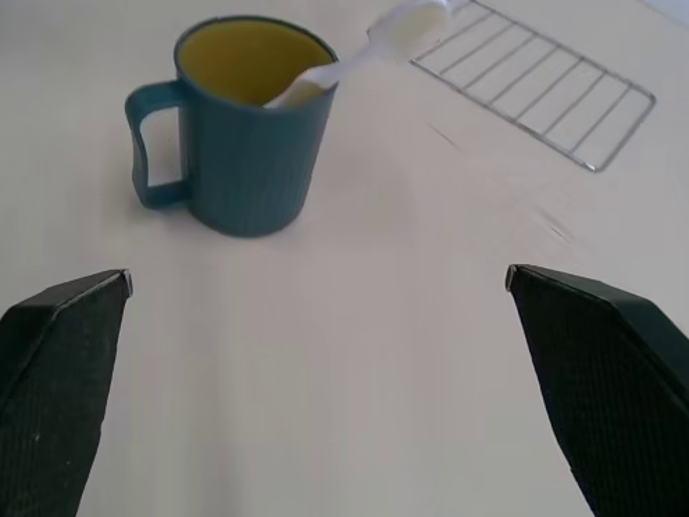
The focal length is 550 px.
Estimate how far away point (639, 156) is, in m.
0.420
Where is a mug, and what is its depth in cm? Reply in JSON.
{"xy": [246, 153], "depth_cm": 26.3}
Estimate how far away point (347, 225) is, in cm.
33.5
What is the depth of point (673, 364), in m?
0.065
